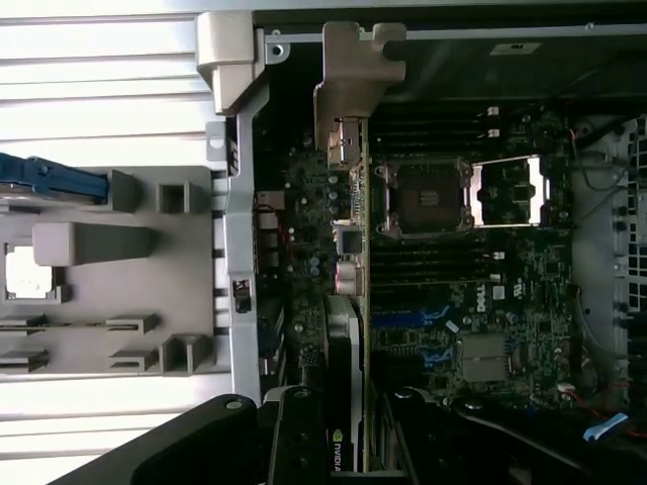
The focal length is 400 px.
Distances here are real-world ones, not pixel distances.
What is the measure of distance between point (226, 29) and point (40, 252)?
183 mm

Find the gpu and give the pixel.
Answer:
(347, 244)

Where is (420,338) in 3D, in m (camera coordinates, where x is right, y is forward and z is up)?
(0.096, 0.391, -0.090)

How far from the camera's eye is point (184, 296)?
39.8 cm

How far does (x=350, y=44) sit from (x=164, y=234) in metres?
0.326

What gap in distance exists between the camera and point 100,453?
406 millimetres

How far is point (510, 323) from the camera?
392mm

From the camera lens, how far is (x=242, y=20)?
22.9 centimetres

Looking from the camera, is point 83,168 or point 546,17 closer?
point 546,17

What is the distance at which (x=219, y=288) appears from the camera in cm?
40.4

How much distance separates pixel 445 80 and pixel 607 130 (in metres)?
0.203

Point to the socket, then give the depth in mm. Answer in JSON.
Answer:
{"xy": [424, 197], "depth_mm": 385}

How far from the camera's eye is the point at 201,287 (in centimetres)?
39.8

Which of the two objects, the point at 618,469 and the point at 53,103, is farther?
the point at 53,103

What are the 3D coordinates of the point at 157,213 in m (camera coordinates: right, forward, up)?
(-0.165, 0.396, 0.034)

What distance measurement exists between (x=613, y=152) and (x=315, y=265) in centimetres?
33.0

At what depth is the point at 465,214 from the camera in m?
0.383

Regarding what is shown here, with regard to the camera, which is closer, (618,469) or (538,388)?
(618,469)

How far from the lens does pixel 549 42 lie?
0.877 ft
